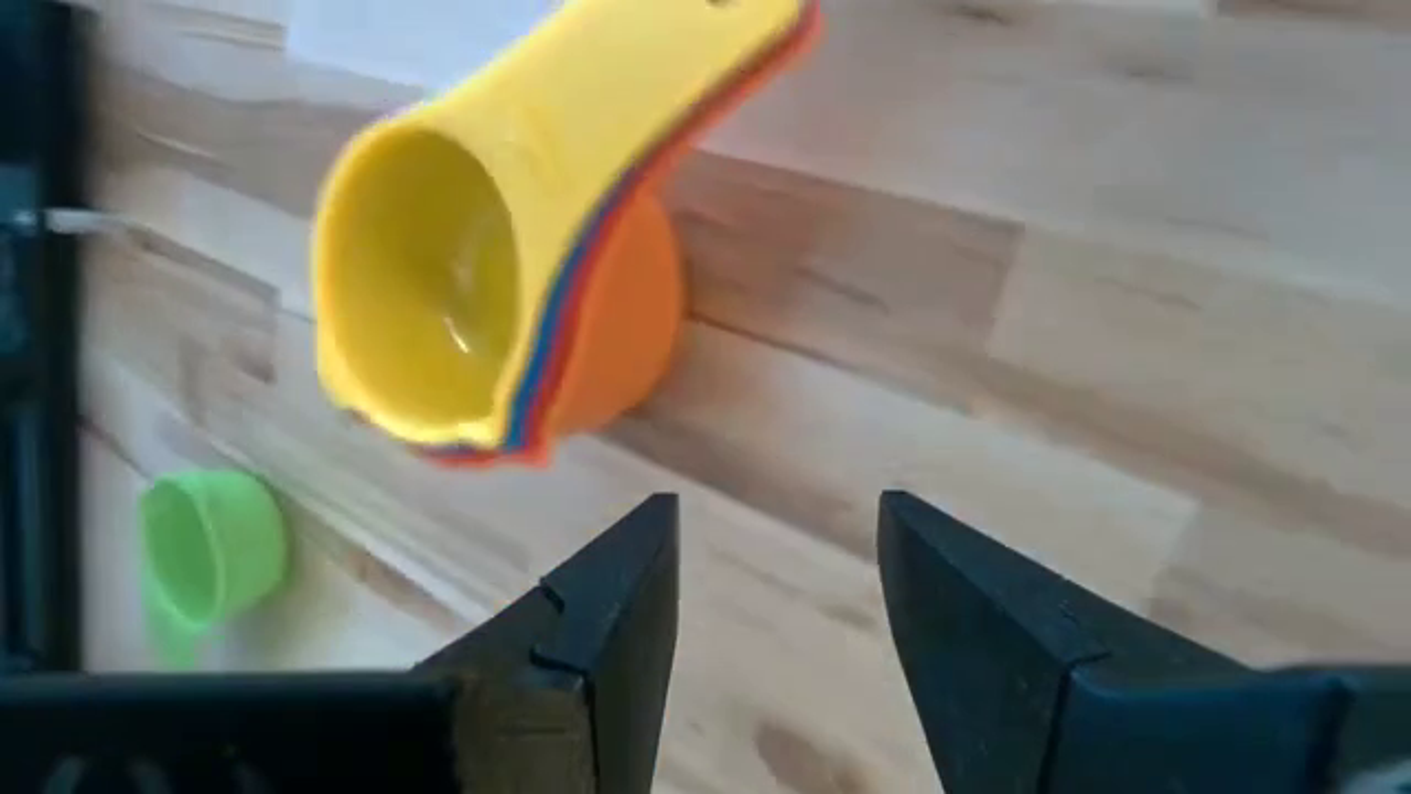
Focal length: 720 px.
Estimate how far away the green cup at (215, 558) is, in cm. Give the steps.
True size ≈ 6.3 cm
Edge pixels: (211, 470), (218, 624)
Size in pixels = sqrt((218 - 211)^2 + (624 - 470)^2) = 154 px
Depth = focal length * true size / size in pixels = 720 * 6.3 / 154 = 29.5 cm
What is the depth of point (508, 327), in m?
0.190
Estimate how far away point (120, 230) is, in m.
0.353
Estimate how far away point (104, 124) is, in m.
0.347
